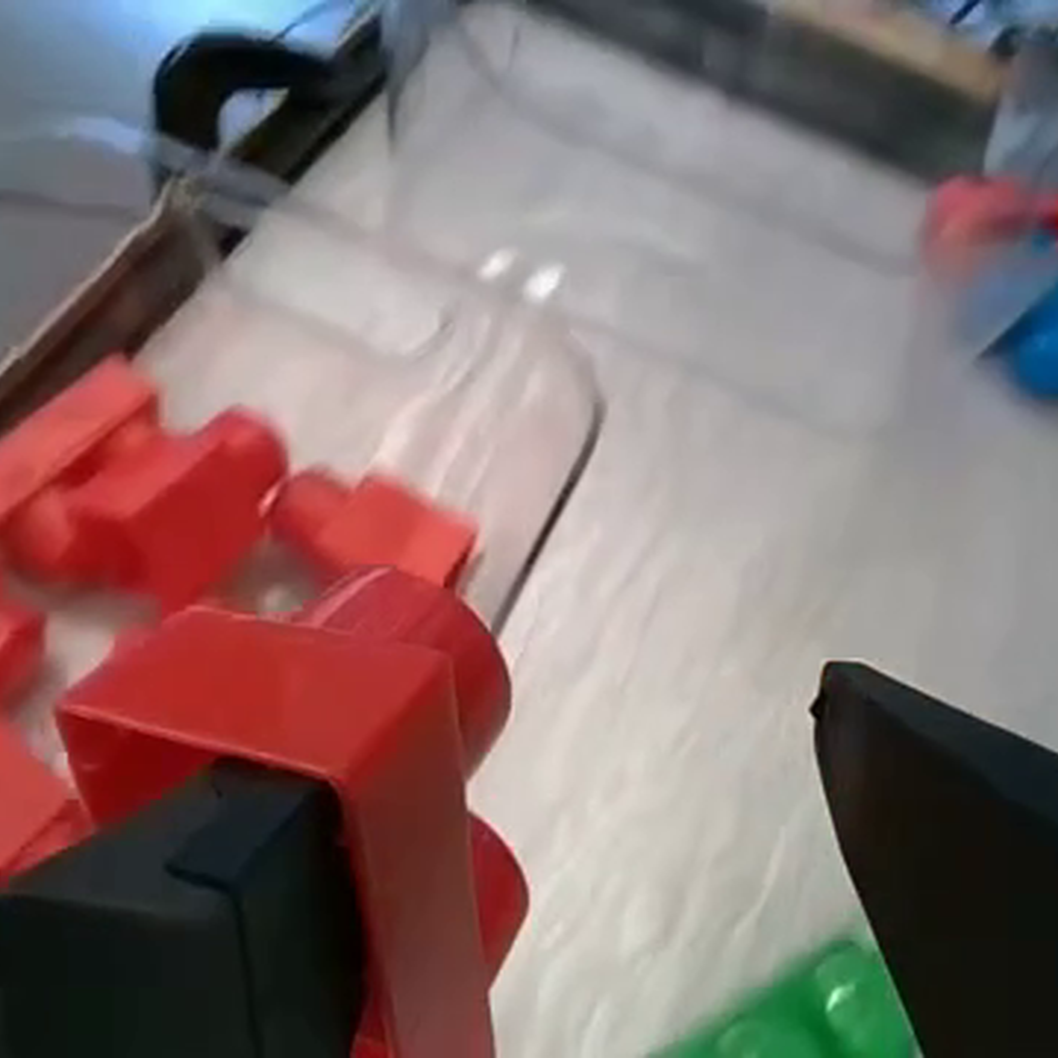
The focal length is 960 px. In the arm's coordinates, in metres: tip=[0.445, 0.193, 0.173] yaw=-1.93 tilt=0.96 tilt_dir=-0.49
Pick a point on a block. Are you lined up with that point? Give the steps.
Block: at (321, 739)
Spot straight below the gripper: (427, 976)
Offset right in the picture ~ -0.029 m
Offset up in the picture ~ -0.015 m, ignoring height (the point only appears above the landing spot because of the viewpoint)
Picture right, in the arm's axes = (cos(yaw), sin(yaw)) = (cos(-1.93), sin(-1.93)) = (-0.352, -0.936)
Picture up, in the arm's axes = (-sin(yaw), cos(yaw)) = (0.936, -0.352)
Move = offset right * picture right + offset up * picture up = -0.029 * (-0.352, -0.936) + (-0.015) * (0.936, -0.352) = (-0.004, 0.032) m
Target = tip + move = (0.445, 0.193) + (-0.004, 0.032) = (0.441, 0.225) m
Length of the move = sqrt((-0.004)**2 + 0.032**2) = 0.032 m
Lined up (within 0.02 m)? 0.032 >= 0.02, so no
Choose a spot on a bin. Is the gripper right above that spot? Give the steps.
Bin: at (521, 442)
Spot straight below the gripper: (427, 976)
Offset right in the picture ~ 0.026 m
Offset up in the picture ~ 0.178 m
Picture right, in the arm's axes = (cos(yaw), sin(yaw)) = (cos(-1.93), sin(-1.93)) = (-0.352, -0.936)
Picture up, in the arm's axes = (-sin(yaw), cos(yaw)) = (0.936, -0.352)
Move = offset right * picture right + offset up * picture up = 0.026 * (-0.352, -0.936) + 0.178 * (0.936, -0.352) = (0.157, -0.087) m
Target = tip + move = (0.445, 0.193) + (0.157, -0.087) = (0.602, 0.106) m
Length of the move = sqrt(0.157**2 + (-0.087)**2) = 0.179 m
Lined up (within 0.02 m)? 0.179 >= 0.02, so no
